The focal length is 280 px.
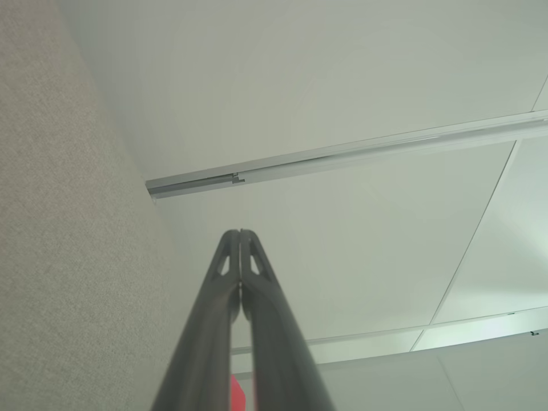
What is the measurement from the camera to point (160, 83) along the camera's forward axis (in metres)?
0.523

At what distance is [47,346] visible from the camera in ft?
0.567

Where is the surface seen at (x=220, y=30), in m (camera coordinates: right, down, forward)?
(-0.095, -0.309, 0.482)

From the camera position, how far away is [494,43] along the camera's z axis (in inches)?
21.43

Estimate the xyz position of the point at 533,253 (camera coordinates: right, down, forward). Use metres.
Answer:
(0.805, 0.148, 0.940)

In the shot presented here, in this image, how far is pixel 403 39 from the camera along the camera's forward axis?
531mm

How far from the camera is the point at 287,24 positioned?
49.3 centimetres

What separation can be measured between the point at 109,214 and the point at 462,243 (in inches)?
37.68

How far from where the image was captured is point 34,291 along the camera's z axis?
6.60 inches

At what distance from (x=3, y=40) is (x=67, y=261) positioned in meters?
0.165

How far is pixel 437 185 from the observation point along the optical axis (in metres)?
0.754

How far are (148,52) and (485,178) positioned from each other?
0.828 m

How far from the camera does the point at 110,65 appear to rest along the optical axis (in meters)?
0.497

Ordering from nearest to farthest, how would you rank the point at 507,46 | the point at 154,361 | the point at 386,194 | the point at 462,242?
the point at 154,361, the point at 507,46, the point at 386,194, the point at 462,242

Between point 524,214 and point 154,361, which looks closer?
point 154,361

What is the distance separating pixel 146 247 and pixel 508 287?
1198 mm

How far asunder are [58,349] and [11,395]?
4.0cm

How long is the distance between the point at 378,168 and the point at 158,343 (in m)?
0.603

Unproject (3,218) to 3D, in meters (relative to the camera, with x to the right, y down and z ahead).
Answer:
(-0.164, 0.008, 0.152)

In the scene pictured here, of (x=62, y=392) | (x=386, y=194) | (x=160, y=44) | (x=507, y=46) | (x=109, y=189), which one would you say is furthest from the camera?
(x=386, y=194)

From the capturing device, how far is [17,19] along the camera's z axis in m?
0.185

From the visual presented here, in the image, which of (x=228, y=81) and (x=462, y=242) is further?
(x=462, y=242)

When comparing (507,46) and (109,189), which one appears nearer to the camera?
(109,189)
